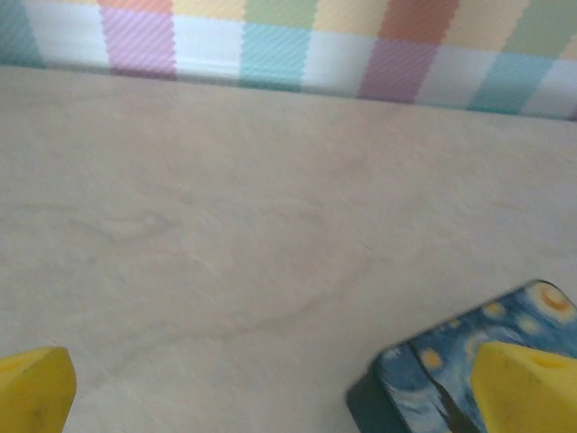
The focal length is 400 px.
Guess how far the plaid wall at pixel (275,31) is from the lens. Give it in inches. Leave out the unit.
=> 19.9
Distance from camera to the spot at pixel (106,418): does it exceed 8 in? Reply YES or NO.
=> YES
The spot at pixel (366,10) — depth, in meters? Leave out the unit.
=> 0.495
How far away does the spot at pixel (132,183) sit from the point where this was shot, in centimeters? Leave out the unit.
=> 40.4
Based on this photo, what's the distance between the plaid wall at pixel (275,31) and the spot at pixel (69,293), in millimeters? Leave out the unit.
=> 388
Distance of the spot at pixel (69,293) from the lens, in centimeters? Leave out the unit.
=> 31.9
